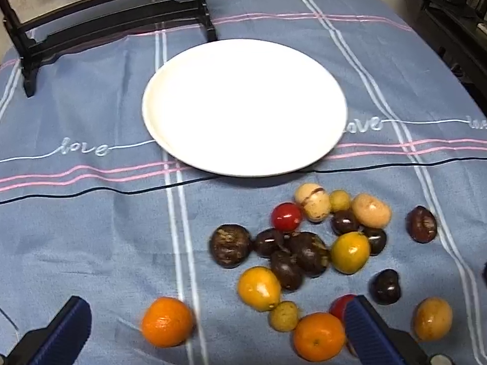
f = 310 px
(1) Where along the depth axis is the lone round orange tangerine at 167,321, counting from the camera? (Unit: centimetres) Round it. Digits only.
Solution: 24
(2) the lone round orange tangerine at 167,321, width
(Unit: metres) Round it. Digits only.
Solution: 0.04
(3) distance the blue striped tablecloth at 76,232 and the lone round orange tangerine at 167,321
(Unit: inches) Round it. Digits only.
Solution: 6
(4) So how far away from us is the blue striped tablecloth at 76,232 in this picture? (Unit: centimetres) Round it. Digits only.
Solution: 32
